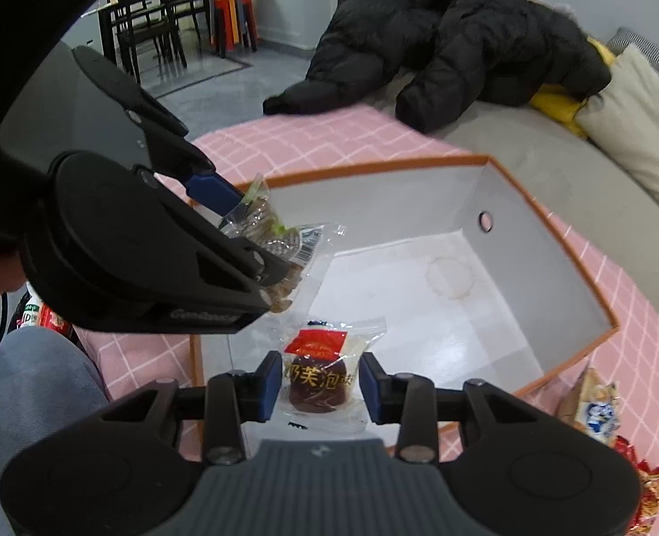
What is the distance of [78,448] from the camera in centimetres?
4.5

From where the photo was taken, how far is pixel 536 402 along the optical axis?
0.25 metres

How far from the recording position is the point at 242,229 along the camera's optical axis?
176 millimetres

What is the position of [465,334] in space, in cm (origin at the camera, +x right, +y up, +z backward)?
(13.3, -6.3, -29.8)

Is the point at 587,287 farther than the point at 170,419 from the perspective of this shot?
Yes

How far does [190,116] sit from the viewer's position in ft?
4.63

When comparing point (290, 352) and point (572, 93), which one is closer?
point (290, 352)

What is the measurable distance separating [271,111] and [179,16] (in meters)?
2.61

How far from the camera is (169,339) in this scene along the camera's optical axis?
286 millimetres

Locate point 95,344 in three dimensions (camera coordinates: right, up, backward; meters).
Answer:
(-0.241, -0.077, -0.271)

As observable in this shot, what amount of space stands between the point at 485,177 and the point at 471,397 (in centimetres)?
29.1

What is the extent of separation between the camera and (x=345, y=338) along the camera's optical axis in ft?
0.49

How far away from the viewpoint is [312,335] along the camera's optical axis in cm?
14.9

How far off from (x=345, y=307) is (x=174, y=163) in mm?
216

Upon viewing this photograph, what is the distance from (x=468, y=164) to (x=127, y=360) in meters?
0.39

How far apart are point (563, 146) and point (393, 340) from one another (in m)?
0.62

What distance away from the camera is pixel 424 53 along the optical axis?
542mm

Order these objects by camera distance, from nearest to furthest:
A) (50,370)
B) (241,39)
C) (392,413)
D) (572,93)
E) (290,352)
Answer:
1. (392,413)
2. (290,352)
3. (50,370)
4. (572,93)
5. (241,39)

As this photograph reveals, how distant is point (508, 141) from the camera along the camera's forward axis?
54.1 cm

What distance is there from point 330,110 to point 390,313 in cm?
42.3

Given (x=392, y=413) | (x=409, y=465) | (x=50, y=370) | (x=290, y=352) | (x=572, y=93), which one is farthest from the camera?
(x=572, y=93)

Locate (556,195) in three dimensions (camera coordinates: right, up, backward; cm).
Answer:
(38.3, 12.6, -45.3)

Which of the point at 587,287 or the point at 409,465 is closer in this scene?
the point at 409,465
